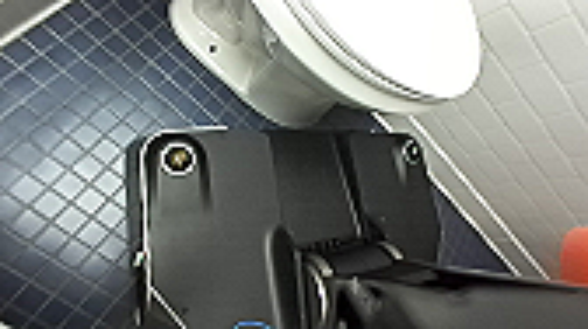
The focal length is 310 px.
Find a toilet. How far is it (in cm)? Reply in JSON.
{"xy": [306, 54], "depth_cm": 49.9}
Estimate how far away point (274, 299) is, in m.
0.51
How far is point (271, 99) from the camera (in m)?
0.83
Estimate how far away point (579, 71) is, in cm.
67.1
